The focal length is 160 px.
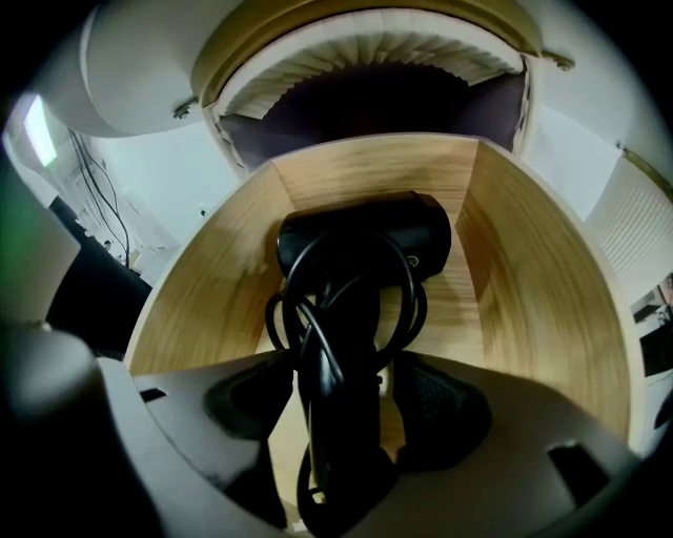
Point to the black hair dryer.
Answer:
(364,247)

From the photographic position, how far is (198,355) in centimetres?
8.3

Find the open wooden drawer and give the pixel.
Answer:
(536, 284)
